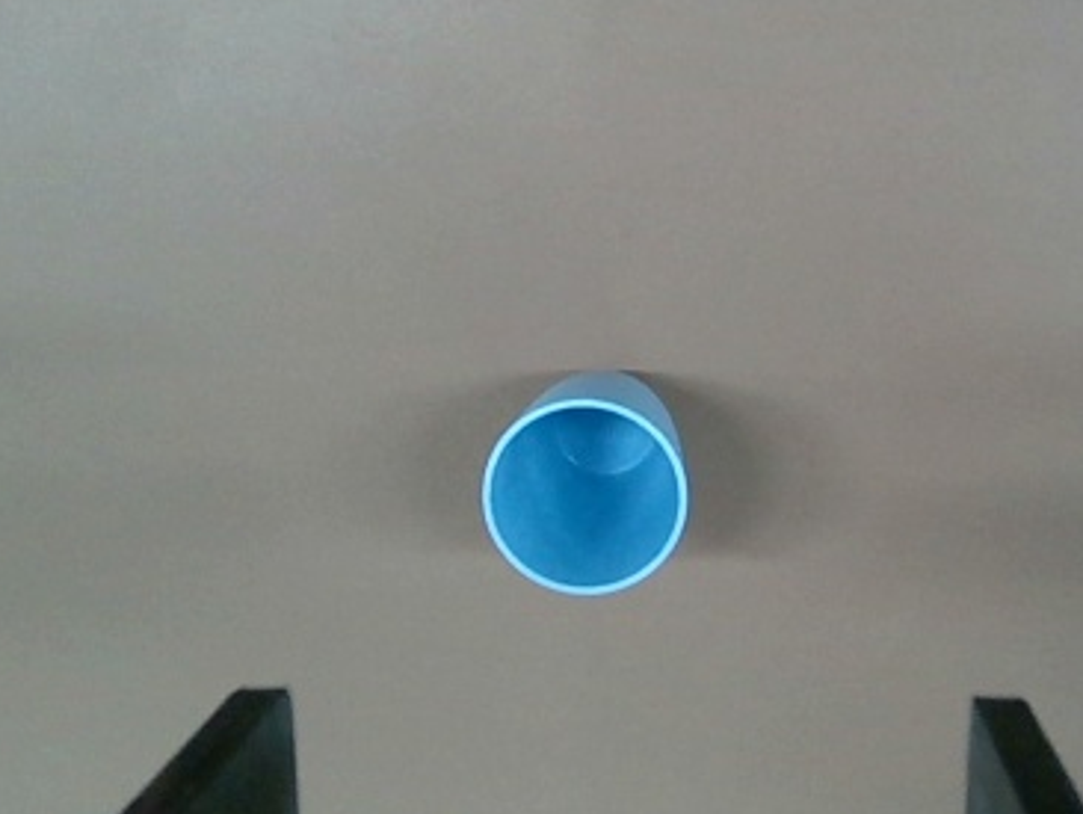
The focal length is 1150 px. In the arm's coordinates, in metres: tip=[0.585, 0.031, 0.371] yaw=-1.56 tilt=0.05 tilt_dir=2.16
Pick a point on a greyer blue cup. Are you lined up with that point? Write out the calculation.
Greyer blue cup: pixel (587, 486)
Where the gripper would land: (717, 322)
Offset right in the picture ≈ -0.061 m
Offset up in the picture ≈ -0.073 m
Picture right, in the arm's axes = (cos(yaw), sin(yaw)) = (cos(-1.56), sin(-1.56)) = (0.011, -1.000)
Picture up, in the arm's axes = (-sin(yaw), cos(yaw)) = (1.000, 0.011)
Move = offset right × picture right + offset up × picture up = -0.061 × (0.011, -1.000) + (-0.073) × (1.000, 0.011) = (-0.074, 0.060) m
Goal = tip + move = (0.585, 0.031) + (-0.074, 0.060) = (0.511, 0.091) m
Distance to move = √((-0.074)² + 0.060²) = 0.095 m
Lined up (within 0.02 m)? 0.095 ≥ 0.02, so no
